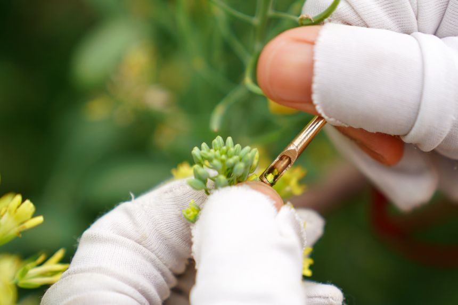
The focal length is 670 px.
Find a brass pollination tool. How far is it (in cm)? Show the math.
Position in the image: (292, 151)
Edges: (264, 182), (322, 117)
Size in pixels = sqrt((322 - 264)^2 + (182 - 117)^2) = 87 px
True size ≈ 2.4 cm
Depth = focal length * true size / size in pixels = 670 * 2.4 / 87 = 18.5 cm
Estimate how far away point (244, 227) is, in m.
0.166
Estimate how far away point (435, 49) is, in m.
0.182
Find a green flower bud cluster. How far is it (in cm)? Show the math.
Position in the image: (222, 164)
Edges: (193, 170), (259, 156)
Size in pixels = sqrt((259 - 193)^2 + (170 - 156)^2) = 67 px
True size ≈ 1.8 cm
Depth = focal length * true size / size in pixels = 670 * 1.8 / 67 = 18.0 cm
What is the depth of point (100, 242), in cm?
18.8
